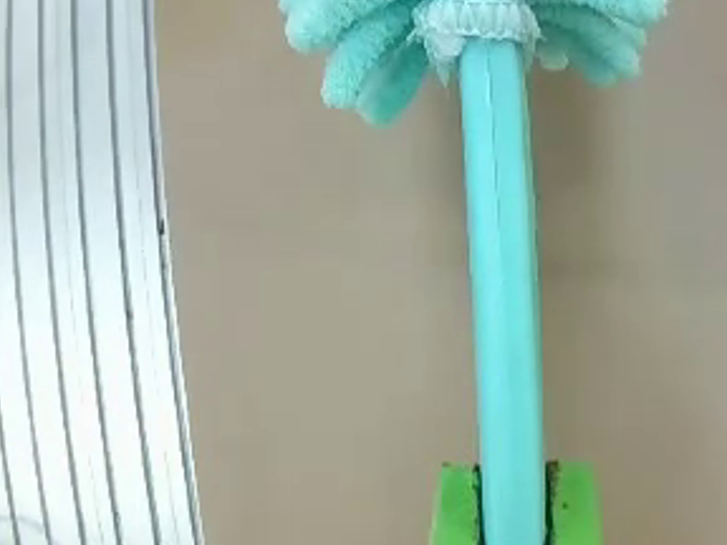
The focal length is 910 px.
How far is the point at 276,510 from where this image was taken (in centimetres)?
42.6

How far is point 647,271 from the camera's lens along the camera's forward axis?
1.276 feet

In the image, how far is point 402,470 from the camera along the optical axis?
412mm

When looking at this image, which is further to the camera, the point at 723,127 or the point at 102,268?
the point at 102,268

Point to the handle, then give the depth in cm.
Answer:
[506,283], 13.2 cm

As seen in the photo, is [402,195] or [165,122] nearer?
[402,195]

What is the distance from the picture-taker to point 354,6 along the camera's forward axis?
0.145 metres

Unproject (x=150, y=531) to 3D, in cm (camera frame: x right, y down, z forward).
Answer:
(-14.7, 17.5, 59.2)

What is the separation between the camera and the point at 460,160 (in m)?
0.413

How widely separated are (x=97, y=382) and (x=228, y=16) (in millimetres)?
285

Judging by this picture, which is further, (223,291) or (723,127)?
(223,291)

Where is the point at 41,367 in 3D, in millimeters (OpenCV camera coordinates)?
(-230, 67, 620)

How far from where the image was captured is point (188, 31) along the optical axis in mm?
451

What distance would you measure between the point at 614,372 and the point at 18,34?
504 millimetres

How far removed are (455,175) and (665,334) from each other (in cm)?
11.9

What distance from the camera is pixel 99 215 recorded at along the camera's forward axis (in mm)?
616

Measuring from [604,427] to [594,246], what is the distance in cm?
8.1

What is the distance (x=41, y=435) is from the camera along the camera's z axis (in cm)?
61.8
